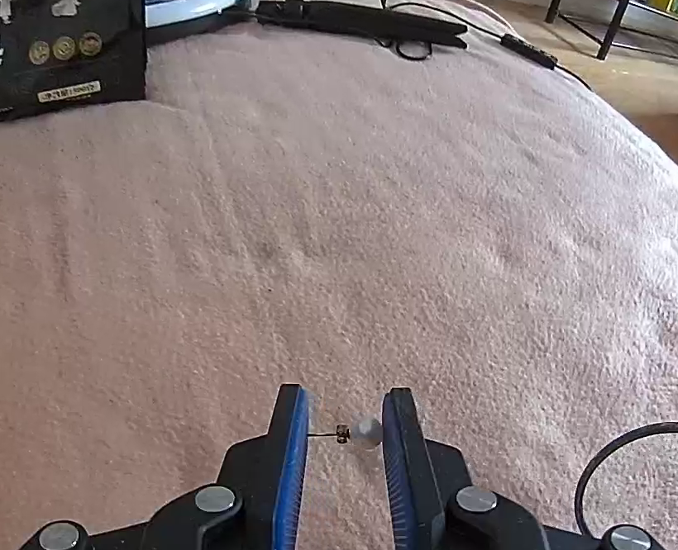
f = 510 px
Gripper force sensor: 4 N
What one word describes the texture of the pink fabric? Fuzzy
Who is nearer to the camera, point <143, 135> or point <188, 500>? point <188, 500>
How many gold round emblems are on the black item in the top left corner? There are three gold round emblems.
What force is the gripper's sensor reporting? 4 N
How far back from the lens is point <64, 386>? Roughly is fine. about 186mm
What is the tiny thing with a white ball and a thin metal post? A pearl earring
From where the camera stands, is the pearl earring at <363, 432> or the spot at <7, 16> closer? the pearl earring
